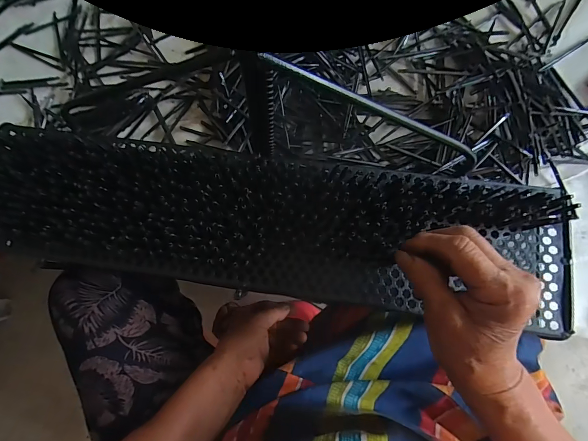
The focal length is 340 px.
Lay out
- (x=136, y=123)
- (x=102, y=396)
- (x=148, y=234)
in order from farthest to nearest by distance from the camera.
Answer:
(x=136, y=123)
(x=102, y=396)
(x=148, y=234)

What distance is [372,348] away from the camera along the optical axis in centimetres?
42.8

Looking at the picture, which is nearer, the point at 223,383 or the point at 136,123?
the point at 223,383

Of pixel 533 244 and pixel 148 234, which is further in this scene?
pixel 533 244

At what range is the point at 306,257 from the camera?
34.4cm

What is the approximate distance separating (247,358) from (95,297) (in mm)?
193

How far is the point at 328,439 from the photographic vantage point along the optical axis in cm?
24.4

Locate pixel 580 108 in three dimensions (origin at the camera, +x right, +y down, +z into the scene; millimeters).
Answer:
(349, -138, 461)

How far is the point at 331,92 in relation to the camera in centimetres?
43.8

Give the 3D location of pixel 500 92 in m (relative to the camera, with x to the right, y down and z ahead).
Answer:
(0.249, -0.157, 0.446)

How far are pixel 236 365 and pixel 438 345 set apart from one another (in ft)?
0.72

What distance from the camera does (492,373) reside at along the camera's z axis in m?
0.24

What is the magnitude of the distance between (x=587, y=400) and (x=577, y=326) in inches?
29.62

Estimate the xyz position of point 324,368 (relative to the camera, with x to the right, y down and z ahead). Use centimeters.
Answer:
(3.4, 18.1, 42.1)

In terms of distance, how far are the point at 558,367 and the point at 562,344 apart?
0.06 m

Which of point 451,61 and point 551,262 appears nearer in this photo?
point 551,262

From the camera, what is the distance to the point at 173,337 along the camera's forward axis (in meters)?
0.40

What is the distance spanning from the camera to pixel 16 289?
925mm

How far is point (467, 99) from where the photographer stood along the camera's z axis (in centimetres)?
46.8

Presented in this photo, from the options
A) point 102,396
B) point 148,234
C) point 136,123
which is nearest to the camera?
point 148,234

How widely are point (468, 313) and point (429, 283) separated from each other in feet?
0.10

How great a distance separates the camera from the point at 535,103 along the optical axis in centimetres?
45.0

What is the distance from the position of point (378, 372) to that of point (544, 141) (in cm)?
34.8
